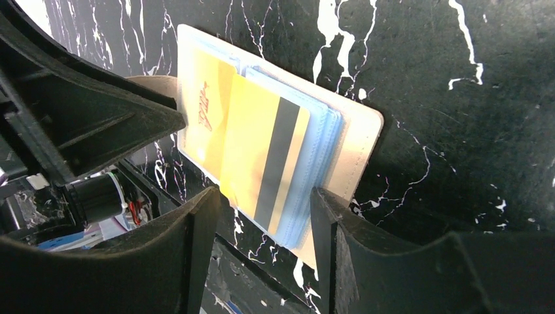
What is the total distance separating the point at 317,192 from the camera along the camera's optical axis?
130 millimetres

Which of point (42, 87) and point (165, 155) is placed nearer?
point (42, 87)

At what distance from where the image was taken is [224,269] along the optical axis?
10.67 inches

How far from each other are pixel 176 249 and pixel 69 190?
0.36m

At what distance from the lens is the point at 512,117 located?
90 millimetres

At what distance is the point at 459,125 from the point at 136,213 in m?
0.40

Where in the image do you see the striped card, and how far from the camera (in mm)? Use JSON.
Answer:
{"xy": [266, 150], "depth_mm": 163}

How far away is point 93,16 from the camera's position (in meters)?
0.32

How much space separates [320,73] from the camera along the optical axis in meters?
0.14

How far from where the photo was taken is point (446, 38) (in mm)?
97

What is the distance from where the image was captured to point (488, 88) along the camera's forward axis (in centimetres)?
9.3

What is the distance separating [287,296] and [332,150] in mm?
130

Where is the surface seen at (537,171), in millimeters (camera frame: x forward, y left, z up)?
(90, -83, -4)

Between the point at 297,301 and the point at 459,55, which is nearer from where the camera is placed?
the point at 459,55

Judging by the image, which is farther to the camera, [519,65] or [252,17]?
[252,17]

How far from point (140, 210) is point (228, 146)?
0.849 ft

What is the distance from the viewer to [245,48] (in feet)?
0.55

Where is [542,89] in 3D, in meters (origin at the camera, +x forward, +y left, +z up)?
(0.084, -0.079, 0.021)
